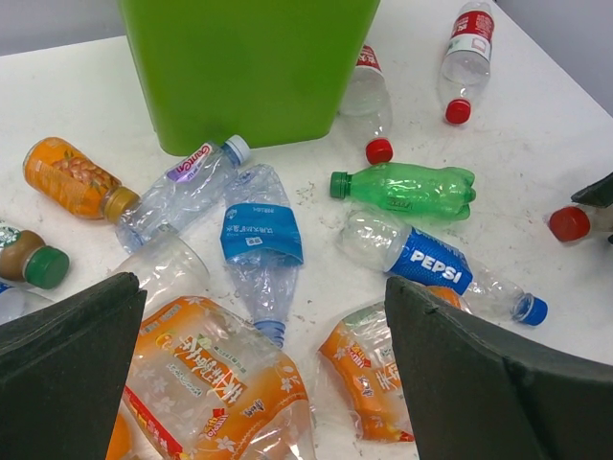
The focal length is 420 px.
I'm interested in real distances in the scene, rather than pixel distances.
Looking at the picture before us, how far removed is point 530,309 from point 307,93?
333mm

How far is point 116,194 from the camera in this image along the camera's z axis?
1.369 feet

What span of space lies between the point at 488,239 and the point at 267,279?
0.929 ft

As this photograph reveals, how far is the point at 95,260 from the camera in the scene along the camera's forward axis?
423 mm

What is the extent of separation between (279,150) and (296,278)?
177mm

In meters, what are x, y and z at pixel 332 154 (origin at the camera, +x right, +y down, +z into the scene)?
(0.033, -0.098, 0.546)

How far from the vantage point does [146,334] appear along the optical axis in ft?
1.032

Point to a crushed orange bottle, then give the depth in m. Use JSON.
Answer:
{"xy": [208, 384], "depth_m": 0.286}

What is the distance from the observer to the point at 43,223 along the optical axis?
1.419ft

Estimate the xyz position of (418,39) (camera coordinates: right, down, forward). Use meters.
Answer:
(0.182, -0.312, 0.696)

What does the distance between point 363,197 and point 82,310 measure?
0.413 meters

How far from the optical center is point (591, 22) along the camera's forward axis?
0.704 m

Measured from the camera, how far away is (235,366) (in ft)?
0.979

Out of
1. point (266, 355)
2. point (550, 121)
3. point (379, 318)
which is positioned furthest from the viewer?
point (550, 121)

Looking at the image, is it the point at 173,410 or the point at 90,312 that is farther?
the point at 173,410

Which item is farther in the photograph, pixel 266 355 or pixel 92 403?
pixel 266 355

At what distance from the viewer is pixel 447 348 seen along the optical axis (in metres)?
0.096

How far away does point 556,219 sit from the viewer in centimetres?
52.1
